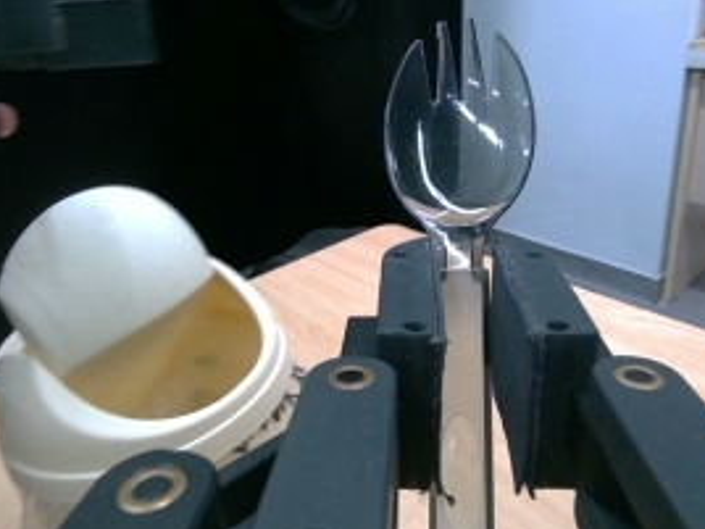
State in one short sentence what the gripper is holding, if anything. The gripper is holding a clear plastic spork.
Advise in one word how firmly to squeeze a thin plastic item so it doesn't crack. Gently
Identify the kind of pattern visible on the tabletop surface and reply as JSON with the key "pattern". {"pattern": "wood grain"}
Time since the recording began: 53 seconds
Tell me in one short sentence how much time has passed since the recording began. 53 seconds have passed since the recording began.
Which sits in front relative to the camera, the cream bin at column 140, row 380 or the spot at pixel column 303, row 198? Tell me briefly. The cream bin at column 140, row 380 sits closer.
Work out how far the spot at pixel column 303, row 198 is from the cream bin at column 140, row 380. [meters] No need to be exact. Tell me briefly. 1.5 meters
